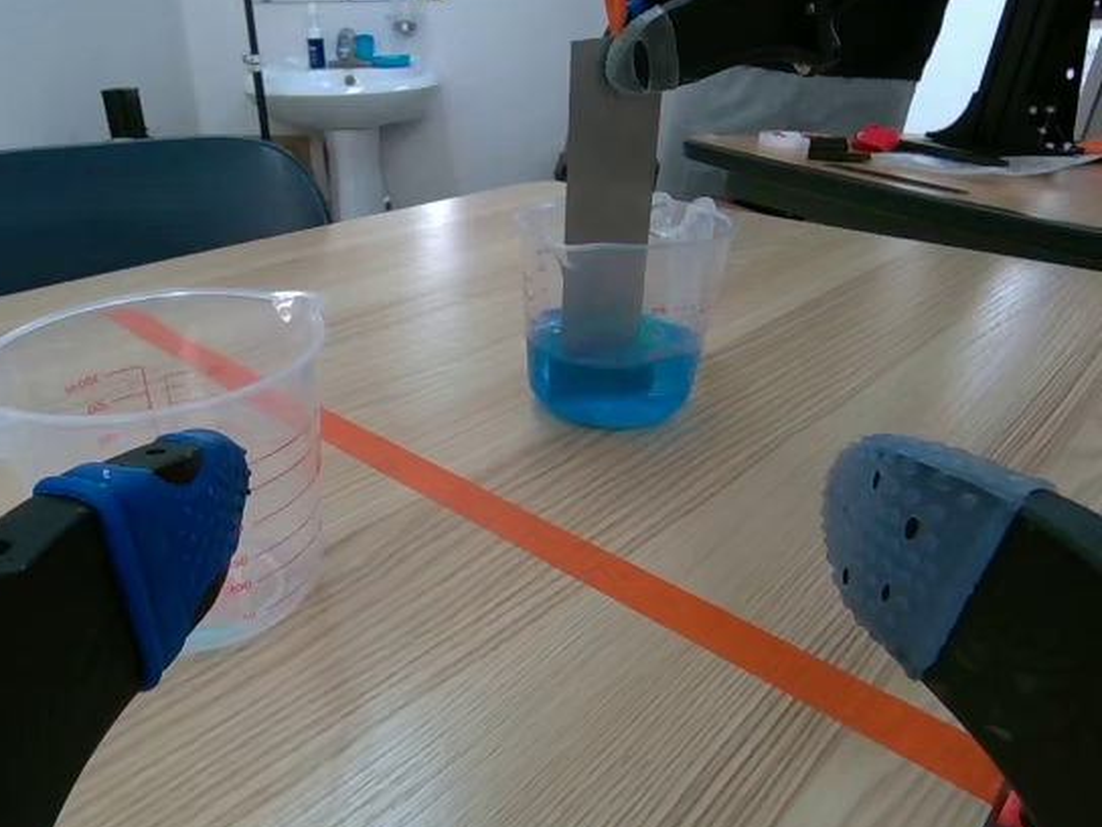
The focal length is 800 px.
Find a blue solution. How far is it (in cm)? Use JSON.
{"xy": [637, 386], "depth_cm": 34.5}
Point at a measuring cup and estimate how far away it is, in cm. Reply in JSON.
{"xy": [618, 313], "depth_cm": 32.3}
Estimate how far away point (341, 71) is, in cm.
214.9
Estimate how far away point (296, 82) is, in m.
2.067
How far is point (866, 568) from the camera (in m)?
0.103
